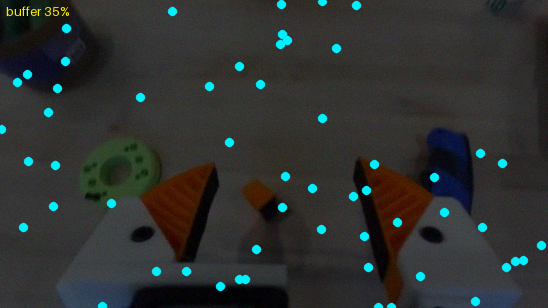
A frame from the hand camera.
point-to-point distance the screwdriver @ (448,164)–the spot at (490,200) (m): 0.075
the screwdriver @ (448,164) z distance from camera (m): 0.335
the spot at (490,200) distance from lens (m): 0.355
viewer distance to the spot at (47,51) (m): 0.375
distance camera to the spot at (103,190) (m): 0.356
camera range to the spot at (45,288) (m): 0.339
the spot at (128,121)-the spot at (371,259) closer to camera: spot at (371,259)
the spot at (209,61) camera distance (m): 0.447
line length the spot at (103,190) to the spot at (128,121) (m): 0.100
